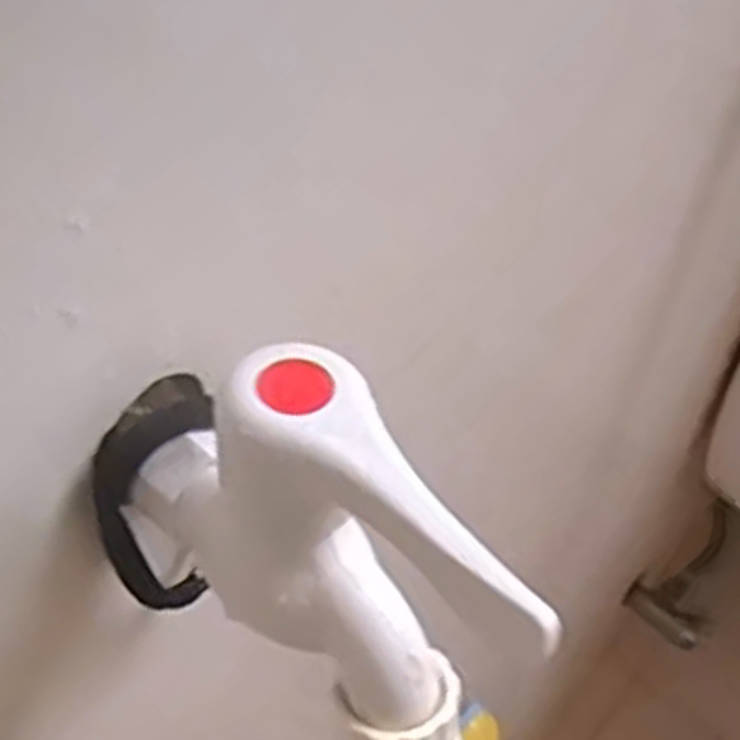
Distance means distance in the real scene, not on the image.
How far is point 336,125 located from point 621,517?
439 mm

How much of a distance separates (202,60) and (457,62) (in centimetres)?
23.7

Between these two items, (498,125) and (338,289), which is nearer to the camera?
(498,125)

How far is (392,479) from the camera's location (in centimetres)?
18.4

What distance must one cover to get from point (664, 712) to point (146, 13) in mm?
814

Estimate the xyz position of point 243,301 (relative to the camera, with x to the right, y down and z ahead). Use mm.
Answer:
(-120, -65, 1060)

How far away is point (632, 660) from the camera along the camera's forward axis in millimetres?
1068

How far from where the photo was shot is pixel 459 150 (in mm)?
991

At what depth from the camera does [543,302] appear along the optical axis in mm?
1022

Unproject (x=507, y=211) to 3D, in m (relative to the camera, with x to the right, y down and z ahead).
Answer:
(0.124, -0.142, 1.002)

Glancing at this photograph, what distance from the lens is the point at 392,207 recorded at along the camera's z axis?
40.90 inches

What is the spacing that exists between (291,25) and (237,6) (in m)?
0.051

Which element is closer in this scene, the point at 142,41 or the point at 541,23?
the point at 541,23

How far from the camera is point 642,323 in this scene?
0.958 metres

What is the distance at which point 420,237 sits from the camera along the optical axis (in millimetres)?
1042

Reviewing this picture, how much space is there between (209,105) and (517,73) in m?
0.290

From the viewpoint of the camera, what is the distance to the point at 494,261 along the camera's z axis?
102.5 cm

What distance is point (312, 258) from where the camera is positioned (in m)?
1.076

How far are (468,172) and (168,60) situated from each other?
292 mm

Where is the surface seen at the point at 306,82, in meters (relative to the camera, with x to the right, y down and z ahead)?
(-0.057, -0.258, 1.009)

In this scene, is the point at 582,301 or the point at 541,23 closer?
the point at 541,23
